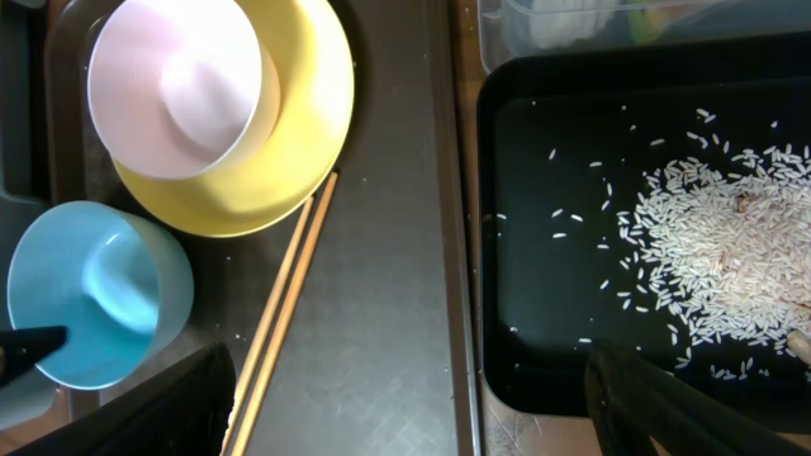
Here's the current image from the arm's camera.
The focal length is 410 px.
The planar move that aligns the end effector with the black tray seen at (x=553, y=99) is 8.9 cm right and 3.8 cm up.
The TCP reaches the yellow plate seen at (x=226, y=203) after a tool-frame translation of 12.4 cm left, 3.4 cm down and 19.6 cm forward.
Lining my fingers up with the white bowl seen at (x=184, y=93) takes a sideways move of 15.4 cm left.
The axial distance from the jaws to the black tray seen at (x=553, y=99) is 18.3 cm.
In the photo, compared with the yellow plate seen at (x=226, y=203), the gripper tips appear lower.
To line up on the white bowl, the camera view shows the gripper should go up.
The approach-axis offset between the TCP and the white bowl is 22.6 cm.
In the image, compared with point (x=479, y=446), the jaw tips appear higher.
